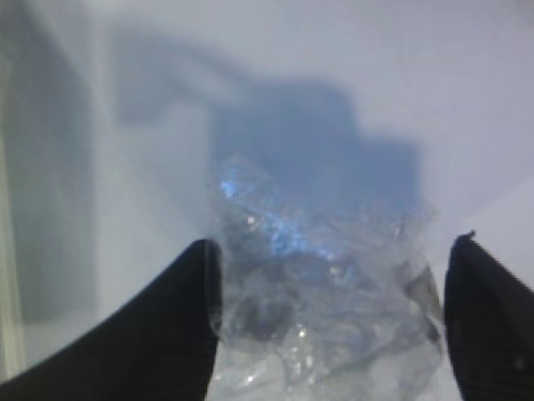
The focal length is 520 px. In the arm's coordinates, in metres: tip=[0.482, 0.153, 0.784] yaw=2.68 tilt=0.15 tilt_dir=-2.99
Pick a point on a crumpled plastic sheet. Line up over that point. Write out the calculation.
Crumpled plastic sheet: at (324, 317)
Spot straight below the gripper: (332, 270)
Gap right in the image ≈ -0.002 m
Gap up in the image ≈ -0.009 m
Image right, in the arm's axes = (cos(yaw), sin(yaw)) = (cos(2.68), sin(2.68)) = (-0.895, 0.445)
Image up, in the arm's axes = (-sin(yaw), cos(yaw)) = (-0.445, -0.895)
Move = gap right × image right + gap up × image up = -0.002 × (-0.895, 0.445) + (-0.009) × (-0.445, -0.895) = (0.006, 0.007) m
Target = tip + move = (0.482, 0.153) + (0.006, 0.007) = (0.488, 0.160) m
Distance to move = √(0.006² + 0.007²) = 0.009 m
Lined up to begin with (within 0.02 m)? 0.009 < 0.02, so yes
